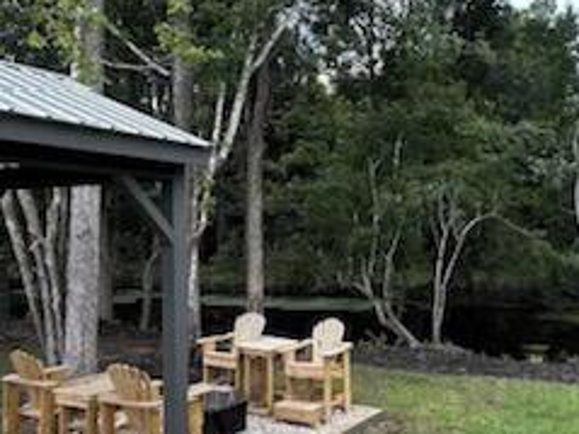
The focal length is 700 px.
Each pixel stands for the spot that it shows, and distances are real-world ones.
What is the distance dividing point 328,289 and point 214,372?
1003cm

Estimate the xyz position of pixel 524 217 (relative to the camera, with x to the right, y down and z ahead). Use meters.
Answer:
(4.08, 0.00, 11.56)

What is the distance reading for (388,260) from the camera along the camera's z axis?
32.9 ft

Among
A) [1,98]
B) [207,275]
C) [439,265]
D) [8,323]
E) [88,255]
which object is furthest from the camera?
[207,275]

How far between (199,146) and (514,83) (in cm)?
835

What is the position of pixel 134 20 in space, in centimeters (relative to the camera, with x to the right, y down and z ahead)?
(-220, -288, 1077)

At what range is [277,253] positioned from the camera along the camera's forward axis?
15414 mm

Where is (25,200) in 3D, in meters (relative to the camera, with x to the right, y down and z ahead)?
(-2.62, -0.16, 7.56)

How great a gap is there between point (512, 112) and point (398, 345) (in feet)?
14.1

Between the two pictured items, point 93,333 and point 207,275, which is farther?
point 207,275

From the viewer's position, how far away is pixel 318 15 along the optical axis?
10.6m

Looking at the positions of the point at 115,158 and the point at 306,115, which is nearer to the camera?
the point at 115,158

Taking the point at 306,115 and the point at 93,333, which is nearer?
the point at 93,333

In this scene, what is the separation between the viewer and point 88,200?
6962mm

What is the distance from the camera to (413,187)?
31.0 ft

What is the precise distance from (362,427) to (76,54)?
14.4 feet

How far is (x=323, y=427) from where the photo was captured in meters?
5.49

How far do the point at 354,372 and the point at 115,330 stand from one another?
16.1 feet

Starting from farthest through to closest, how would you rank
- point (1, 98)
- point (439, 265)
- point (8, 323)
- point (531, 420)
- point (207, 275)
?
point (207, 275) → point (8, 323) → point (439, 265) → point (531, 420) → point (1, 98)

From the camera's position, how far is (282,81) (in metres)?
11.6

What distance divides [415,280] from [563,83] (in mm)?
4283

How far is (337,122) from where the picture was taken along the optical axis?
1035 centimetres

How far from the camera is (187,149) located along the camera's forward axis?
4157mm
